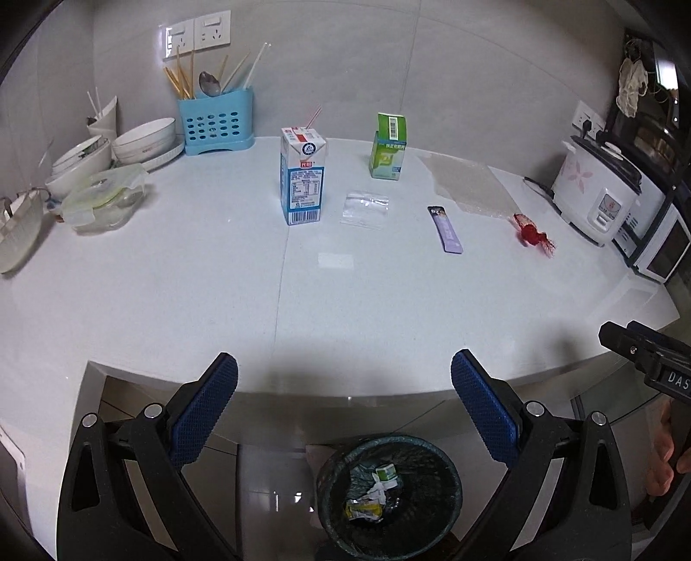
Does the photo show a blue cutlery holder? yes
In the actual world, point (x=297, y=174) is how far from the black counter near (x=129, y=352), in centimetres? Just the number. not in view
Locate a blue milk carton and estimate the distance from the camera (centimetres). (x=302, y=178), 27.6 centimeters
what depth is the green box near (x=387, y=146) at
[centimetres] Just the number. 38.0
